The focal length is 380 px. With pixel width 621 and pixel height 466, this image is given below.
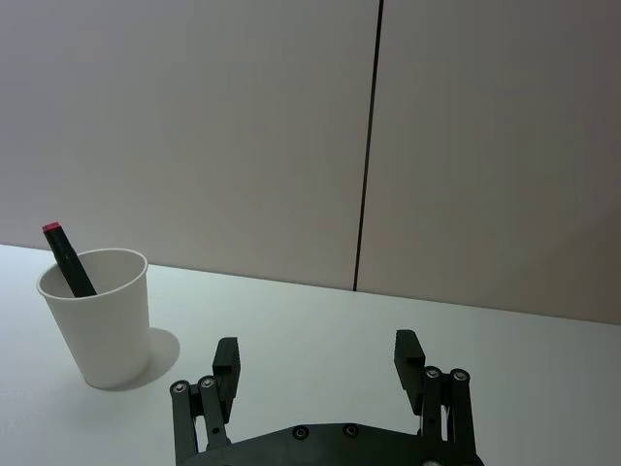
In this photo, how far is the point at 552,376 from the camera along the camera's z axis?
15.82 inches

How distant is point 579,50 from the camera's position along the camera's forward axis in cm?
36.1

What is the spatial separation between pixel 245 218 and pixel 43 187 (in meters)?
0.307

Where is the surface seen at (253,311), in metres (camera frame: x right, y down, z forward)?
(-0.069, 0.098, 0.482)

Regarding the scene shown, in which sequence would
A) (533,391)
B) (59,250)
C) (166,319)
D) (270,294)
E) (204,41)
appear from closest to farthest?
1. (59,250)
2. (533,391)
3. (204,41)
4. (166,319)
5. (270,294)

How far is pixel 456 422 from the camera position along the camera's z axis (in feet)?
0.404

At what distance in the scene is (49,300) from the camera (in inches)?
12.13

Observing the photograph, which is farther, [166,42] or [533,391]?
[166,42]

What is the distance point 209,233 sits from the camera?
0.535m

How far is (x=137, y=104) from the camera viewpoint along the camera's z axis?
1.552ft

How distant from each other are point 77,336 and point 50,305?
0.115 feet

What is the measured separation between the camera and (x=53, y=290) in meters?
0.337

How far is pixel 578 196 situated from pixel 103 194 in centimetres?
60.2

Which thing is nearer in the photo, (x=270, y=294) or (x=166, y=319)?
(x=166, y=319)

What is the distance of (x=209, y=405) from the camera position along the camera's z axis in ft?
0.431

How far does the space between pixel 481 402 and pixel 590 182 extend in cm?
26.2

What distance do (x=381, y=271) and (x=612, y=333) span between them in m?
0.286

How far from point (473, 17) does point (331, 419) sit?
40.6cm

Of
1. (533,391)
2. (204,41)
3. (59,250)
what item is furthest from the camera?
(204,41)

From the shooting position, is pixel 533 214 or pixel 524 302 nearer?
pixel 533 214

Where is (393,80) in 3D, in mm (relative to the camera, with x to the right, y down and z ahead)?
(91, -165, 408)

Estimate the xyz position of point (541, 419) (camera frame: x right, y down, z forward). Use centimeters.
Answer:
(22.0, 17.6, 35.7)

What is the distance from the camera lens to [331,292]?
1.709ft
